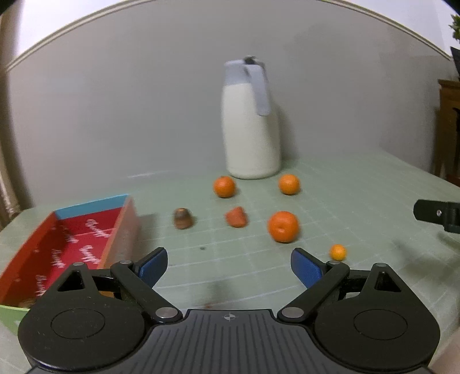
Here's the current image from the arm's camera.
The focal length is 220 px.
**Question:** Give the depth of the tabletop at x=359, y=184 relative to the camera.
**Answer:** 39.1 centimetres

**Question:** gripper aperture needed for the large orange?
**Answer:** 4.0 centimetres

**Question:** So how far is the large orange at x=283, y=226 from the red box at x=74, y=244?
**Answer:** 33.3 centimetres

